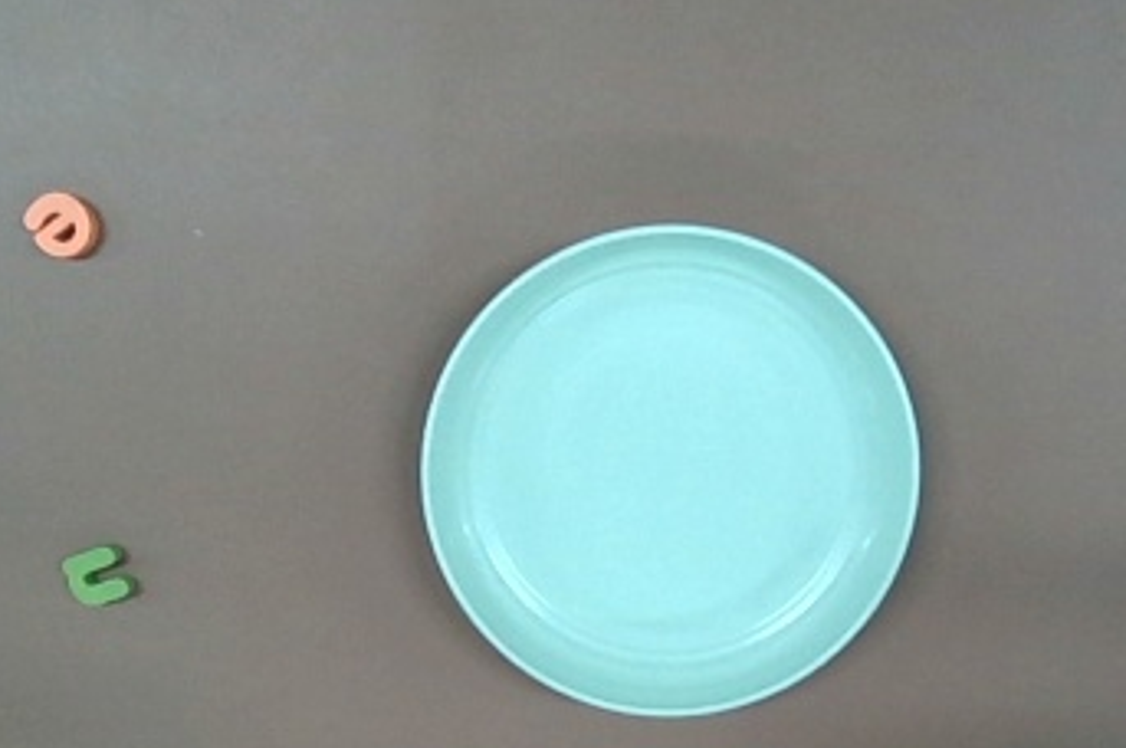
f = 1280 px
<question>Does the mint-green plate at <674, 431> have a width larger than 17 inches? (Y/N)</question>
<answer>N.</answer>
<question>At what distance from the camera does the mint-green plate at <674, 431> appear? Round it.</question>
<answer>Approx. 0.52 meters.</answer>
